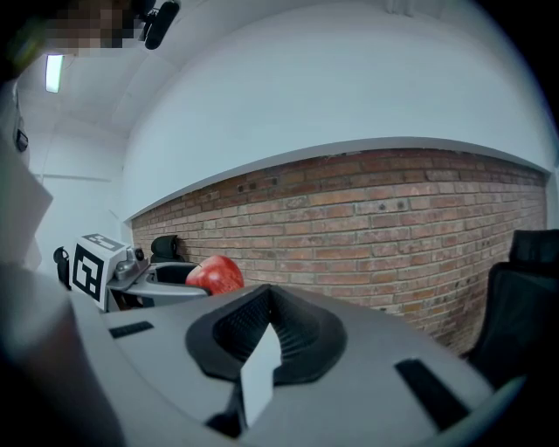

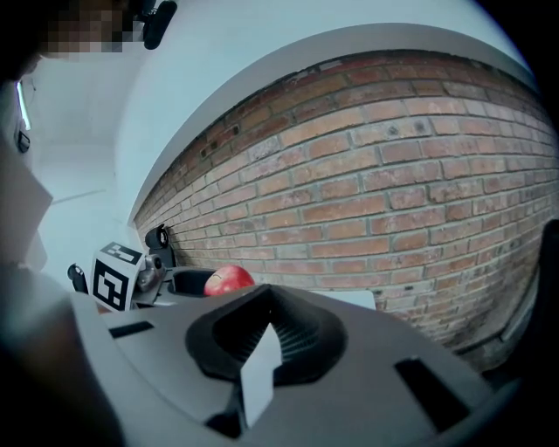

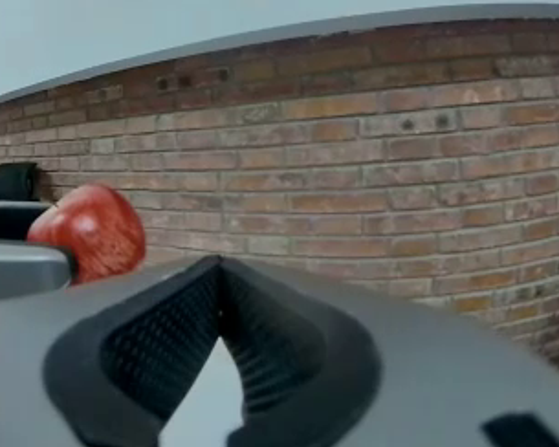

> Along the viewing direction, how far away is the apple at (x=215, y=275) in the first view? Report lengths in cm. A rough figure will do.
14 cm
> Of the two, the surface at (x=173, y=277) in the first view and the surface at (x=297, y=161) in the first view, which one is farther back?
The surface at (x=297, y=161) in the first view
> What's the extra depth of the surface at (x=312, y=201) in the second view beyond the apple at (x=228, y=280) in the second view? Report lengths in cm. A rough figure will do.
19 cm
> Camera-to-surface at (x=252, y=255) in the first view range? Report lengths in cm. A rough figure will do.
66 cm
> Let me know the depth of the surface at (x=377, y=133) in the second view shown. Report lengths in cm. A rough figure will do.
24 cm
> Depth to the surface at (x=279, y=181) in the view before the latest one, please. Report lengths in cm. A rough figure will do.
39 cm
